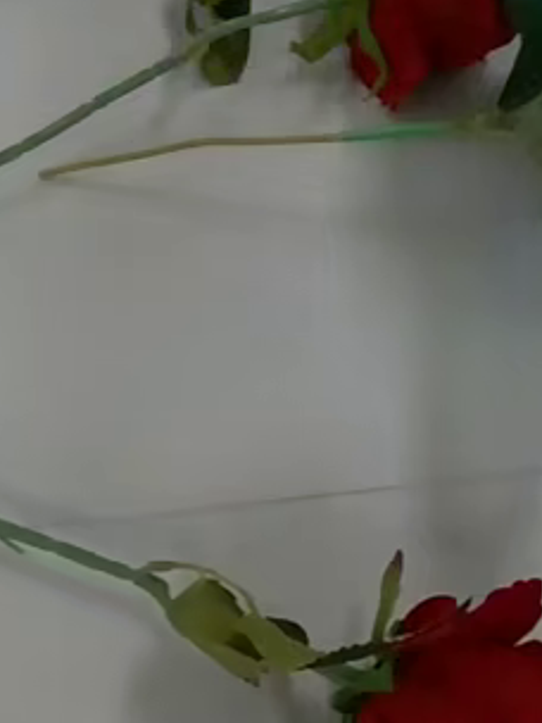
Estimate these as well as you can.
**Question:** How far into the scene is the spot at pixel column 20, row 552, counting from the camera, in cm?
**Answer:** 33.3

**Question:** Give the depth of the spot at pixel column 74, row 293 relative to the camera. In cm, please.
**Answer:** 37.9

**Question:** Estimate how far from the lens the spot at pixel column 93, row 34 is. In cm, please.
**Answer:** 43.8

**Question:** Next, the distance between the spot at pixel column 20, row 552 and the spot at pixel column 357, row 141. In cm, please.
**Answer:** 21.7

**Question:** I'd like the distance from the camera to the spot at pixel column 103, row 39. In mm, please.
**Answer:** 436

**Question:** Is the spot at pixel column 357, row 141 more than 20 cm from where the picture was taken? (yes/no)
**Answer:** Yes.

